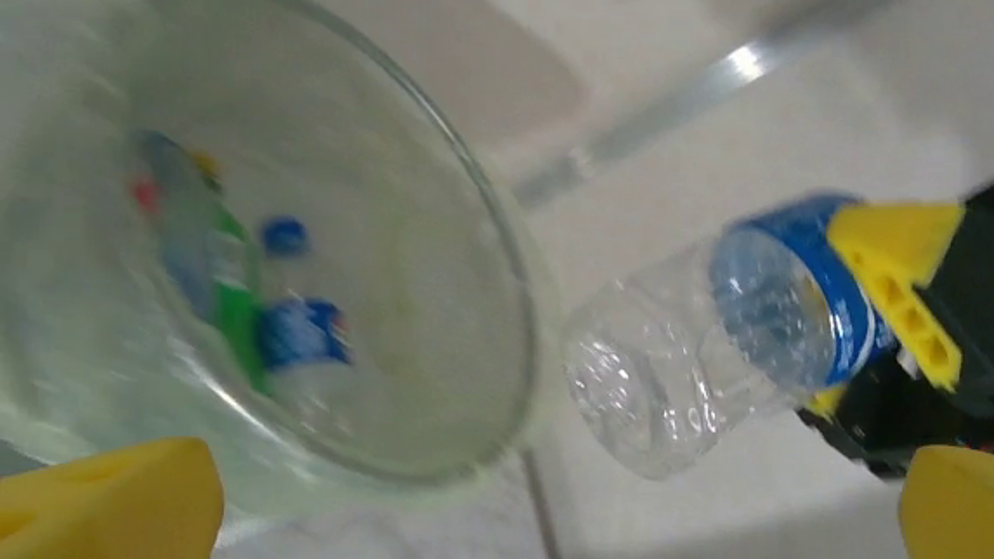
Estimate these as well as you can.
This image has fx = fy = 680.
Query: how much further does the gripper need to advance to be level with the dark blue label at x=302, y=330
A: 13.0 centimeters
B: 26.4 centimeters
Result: B: 26.4 centimeters
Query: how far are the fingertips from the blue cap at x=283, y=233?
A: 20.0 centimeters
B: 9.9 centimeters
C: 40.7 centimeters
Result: C: 40.7 centimeters
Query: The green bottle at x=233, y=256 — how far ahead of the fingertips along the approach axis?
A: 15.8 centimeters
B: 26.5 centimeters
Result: B: 26.5 centimeters
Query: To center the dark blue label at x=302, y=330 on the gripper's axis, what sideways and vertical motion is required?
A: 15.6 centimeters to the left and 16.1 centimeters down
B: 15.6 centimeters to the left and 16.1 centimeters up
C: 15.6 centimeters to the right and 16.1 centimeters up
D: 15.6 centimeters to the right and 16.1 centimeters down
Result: A: 15.6 centimeters to the left and 16.1 centimeters down
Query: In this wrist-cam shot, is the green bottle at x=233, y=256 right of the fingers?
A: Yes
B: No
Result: B: No
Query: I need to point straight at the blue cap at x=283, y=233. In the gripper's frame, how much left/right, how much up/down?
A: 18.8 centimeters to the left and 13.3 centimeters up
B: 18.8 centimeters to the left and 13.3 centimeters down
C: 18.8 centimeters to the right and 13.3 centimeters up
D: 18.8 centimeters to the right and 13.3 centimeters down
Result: B: 18.8 centimeters to the left and 13.3 centimeters down
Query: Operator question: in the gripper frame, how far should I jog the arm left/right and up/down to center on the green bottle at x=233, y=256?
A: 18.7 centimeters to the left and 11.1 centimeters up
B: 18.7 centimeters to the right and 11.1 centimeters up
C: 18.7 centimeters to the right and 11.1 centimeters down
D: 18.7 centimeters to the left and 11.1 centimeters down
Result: D: 18.7 centimeters to the left and 11.1 centimeters down
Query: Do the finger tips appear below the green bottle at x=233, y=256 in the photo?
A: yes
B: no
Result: A: yes
